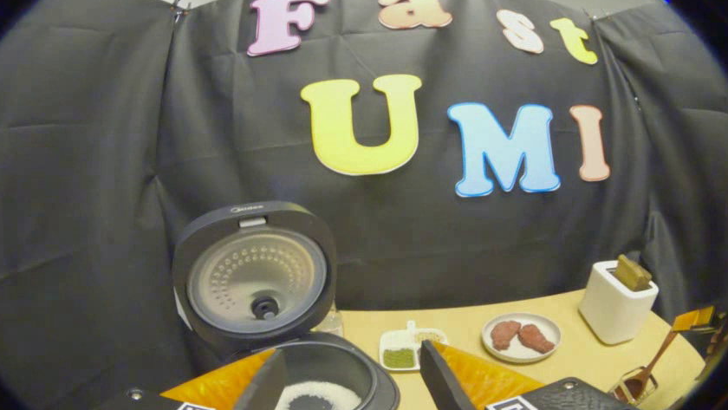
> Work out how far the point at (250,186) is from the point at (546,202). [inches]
37 inches
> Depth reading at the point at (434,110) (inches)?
30 inches
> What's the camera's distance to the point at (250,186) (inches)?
30 inches
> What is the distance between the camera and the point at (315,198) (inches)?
30 inches
